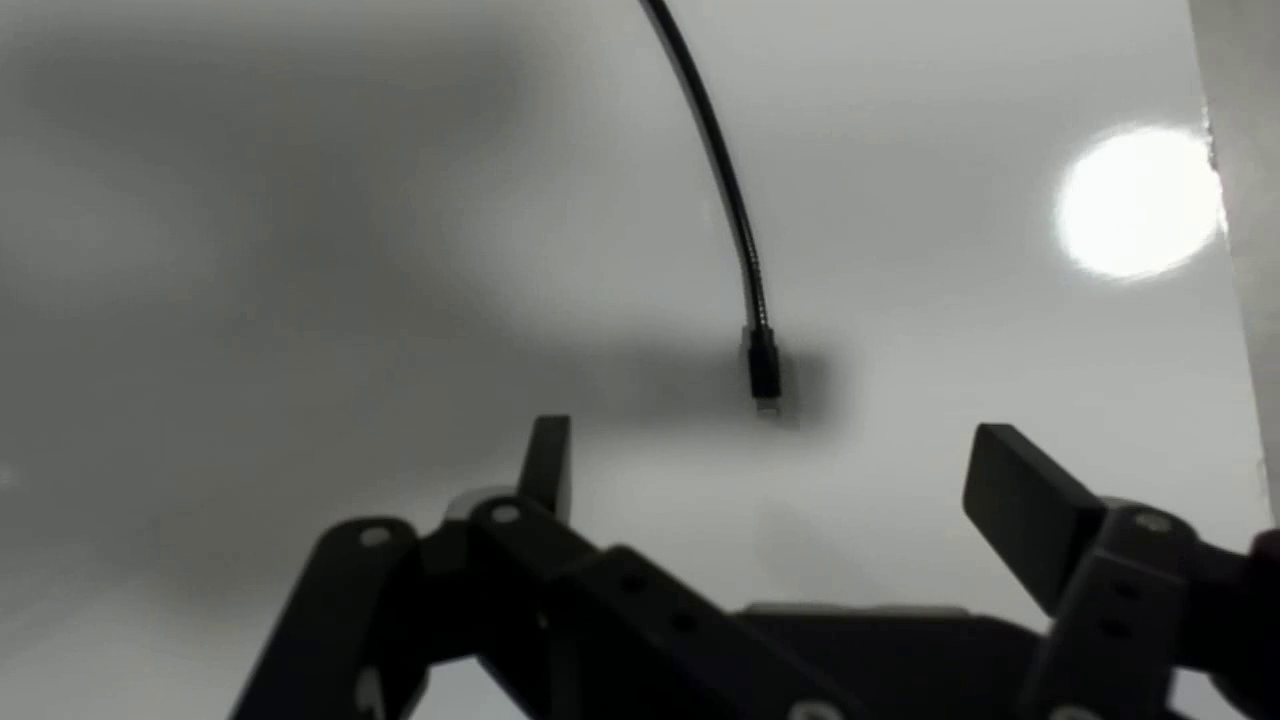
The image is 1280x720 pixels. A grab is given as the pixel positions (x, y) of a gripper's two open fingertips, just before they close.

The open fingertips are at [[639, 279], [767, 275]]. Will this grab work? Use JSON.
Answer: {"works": false, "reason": "slips"}

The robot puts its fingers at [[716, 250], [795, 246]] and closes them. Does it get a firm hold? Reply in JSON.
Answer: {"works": false, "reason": "slips"}

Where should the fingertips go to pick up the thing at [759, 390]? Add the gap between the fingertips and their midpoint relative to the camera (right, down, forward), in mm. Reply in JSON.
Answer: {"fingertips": [[701, 360], [826, 360]], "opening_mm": 36, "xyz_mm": [35, -1, 212]}

